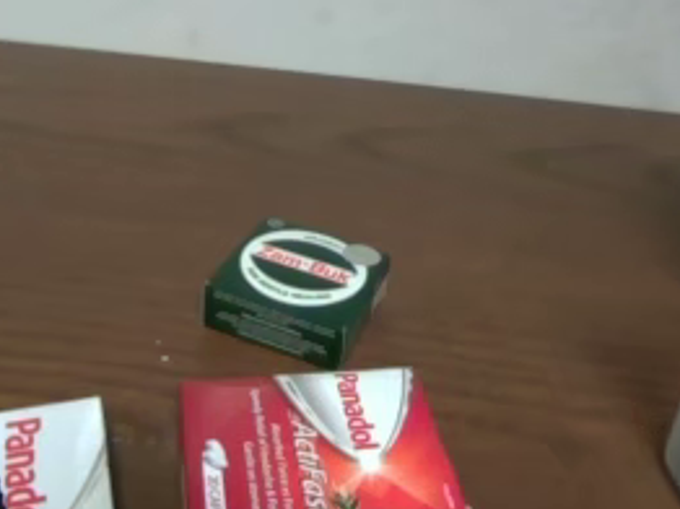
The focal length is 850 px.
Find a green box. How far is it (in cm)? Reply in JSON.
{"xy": [297, 286], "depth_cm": 36.0}
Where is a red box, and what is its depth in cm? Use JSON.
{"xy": [325, 507], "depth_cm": 26.1}
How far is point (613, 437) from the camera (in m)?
0.346
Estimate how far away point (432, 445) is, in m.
0.287
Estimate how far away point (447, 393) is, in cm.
35.5
